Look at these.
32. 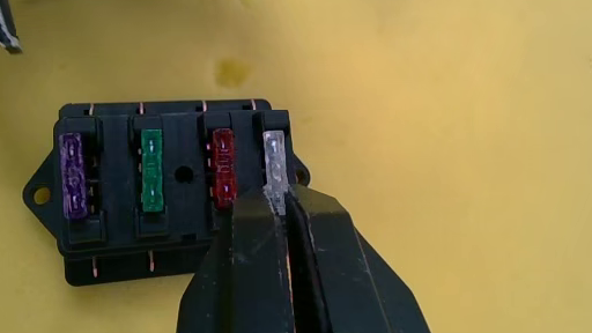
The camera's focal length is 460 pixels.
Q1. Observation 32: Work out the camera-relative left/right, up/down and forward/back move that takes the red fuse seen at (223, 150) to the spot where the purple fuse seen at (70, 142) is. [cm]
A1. left 4.1, up 0.2 and back 0.8

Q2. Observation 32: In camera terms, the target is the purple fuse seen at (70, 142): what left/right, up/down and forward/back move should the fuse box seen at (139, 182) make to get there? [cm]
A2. left 1.7, up 1.1 and back 0.6

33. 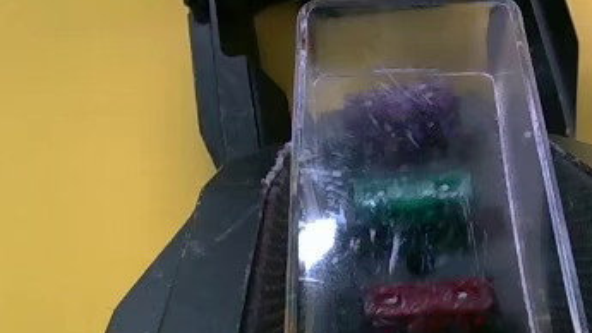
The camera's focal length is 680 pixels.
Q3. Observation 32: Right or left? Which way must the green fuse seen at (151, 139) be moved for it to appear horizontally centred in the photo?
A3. right

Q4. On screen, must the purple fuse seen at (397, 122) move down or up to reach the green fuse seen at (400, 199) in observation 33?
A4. down

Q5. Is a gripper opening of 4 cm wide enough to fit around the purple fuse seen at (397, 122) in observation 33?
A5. Yep

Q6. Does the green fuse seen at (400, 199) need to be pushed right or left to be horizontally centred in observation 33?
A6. left

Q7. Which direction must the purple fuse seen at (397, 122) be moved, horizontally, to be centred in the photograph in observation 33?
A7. left

